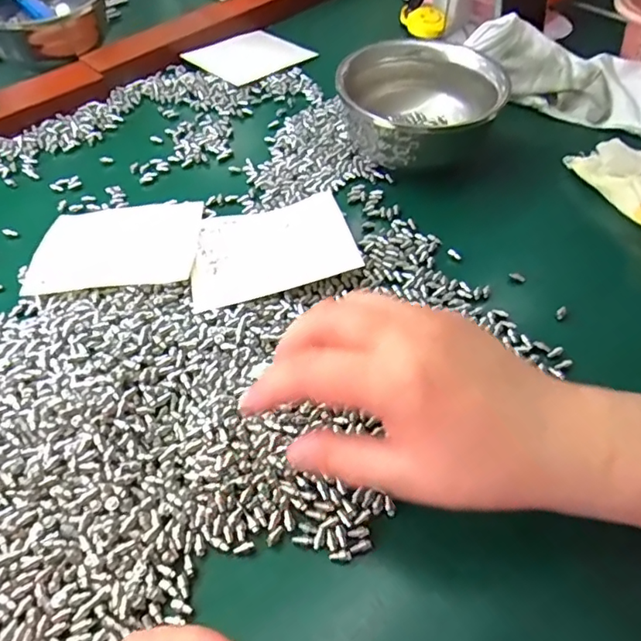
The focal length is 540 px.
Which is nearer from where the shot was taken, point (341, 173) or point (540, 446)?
point (540, 446)

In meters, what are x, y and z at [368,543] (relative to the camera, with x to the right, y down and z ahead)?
(0.023, 0.105, 0.254)

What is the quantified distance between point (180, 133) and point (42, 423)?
0.288 m

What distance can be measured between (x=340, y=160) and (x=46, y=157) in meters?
0.246

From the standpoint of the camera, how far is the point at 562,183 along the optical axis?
440 millimetres

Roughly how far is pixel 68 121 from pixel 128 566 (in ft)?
1.271

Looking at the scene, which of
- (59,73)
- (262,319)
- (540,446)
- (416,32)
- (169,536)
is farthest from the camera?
(416,32)

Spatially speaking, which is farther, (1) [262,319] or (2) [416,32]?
(2) [416,32]

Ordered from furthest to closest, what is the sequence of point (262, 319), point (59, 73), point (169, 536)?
point (59, 73), point (262, 319), point (169, 536)

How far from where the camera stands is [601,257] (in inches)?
17.01

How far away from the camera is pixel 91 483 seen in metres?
0.264

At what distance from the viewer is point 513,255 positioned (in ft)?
1.665

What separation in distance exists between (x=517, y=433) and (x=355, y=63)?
1.045ft

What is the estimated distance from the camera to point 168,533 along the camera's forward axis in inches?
10.02

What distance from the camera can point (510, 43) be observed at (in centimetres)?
47.0

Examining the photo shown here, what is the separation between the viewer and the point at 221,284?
13.85 inches

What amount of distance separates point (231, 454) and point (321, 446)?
6.4 centimetres

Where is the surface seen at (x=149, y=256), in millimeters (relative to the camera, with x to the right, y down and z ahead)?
(-117, -44, 370)

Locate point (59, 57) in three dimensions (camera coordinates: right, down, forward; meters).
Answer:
(-0.244, -0.246, 0.505)

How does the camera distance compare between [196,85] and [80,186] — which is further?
[196,85]

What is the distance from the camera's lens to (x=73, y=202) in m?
0.416

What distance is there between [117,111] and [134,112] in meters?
0.015

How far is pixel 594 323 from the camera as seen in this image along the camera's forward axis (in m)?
0.468
